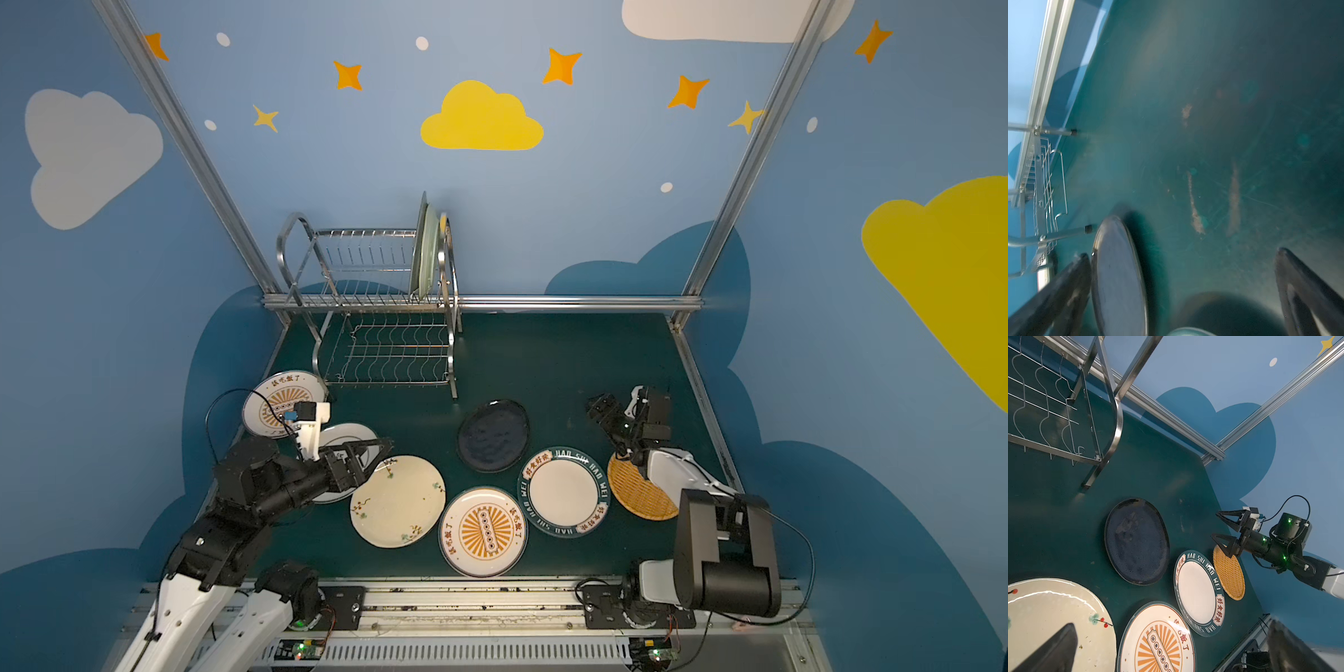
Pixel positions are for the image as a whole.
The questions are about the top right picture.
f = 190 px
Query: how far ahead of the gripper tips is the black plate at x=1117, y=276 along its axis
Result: 10.8 centimeters
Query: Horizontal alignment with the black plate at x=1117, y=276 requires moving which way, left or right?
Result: left
